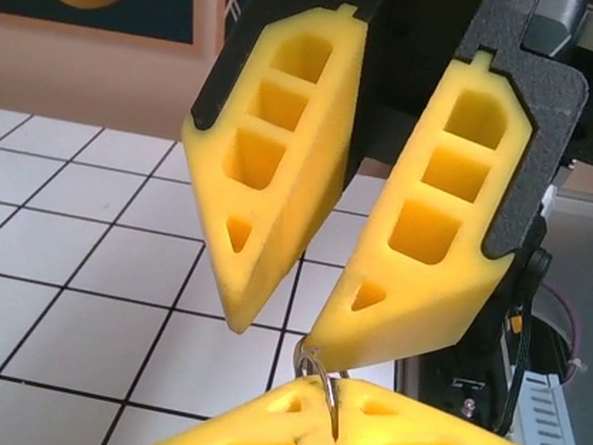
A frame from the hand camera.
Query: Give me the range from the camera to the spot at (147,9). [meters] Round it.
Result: 0.73 meters
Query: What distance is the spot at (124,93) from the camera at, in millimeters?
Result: 792 millimeters
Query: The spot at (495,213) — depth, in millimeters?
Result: 99 millimeters
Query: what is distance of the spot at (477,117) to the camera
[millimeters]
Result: 110 millimeters
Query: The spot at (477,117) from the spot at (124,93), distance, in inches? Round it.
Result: 30 inches
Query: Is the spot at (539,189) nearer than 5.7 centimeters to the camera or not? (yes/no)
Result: no
